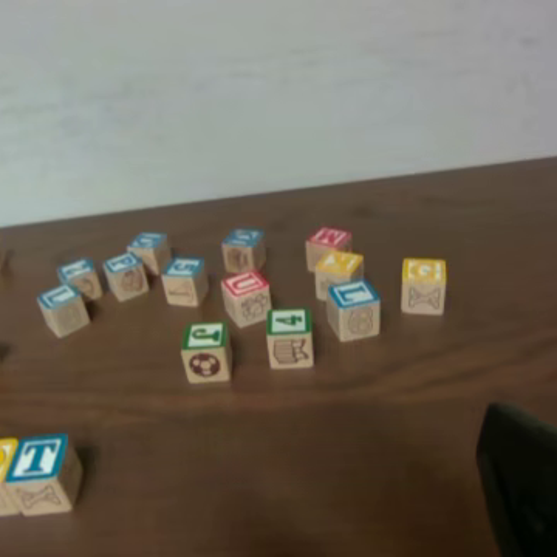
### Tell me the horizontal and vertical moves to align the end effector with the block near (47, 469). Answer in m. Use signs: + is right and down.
(-0.089, +0.135)

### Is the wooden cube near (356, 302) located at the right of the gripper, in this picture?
Yes

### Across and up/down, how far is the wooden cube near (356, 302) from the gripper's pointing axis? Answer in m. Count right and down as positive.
(+0.100, +0.092)

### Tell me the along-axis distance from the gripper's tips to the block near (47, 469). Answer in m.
0.129

